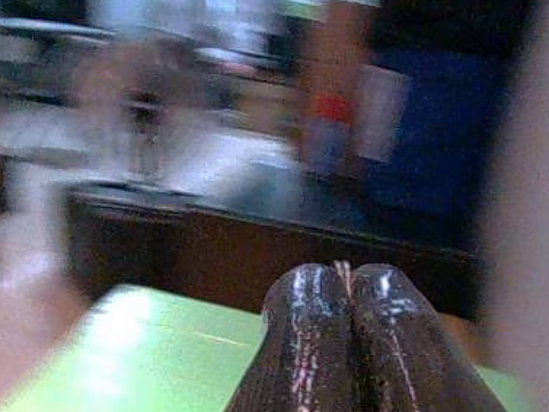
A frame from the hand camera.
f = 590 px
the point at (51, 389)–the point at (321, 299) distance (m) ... 0.47
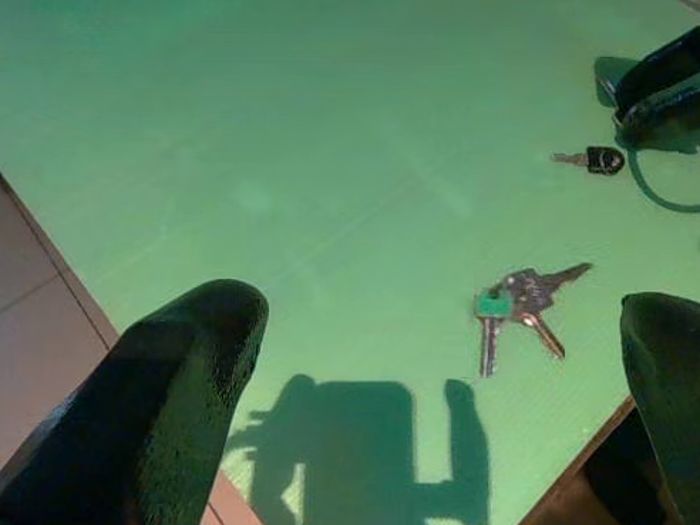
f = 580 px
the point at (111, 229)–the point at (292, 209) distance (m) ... 0.10
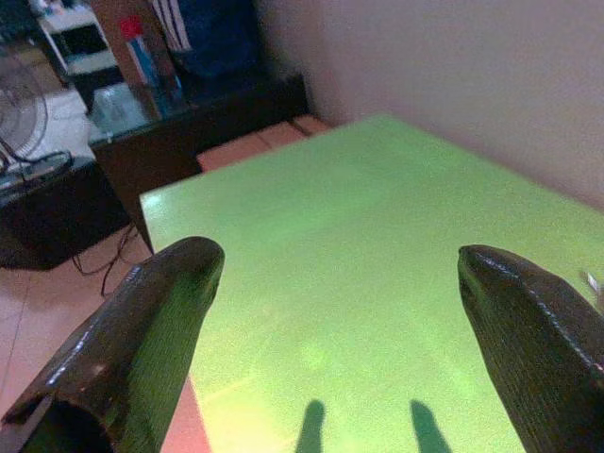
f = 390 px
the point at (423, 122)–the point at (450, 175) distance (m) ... 0.16
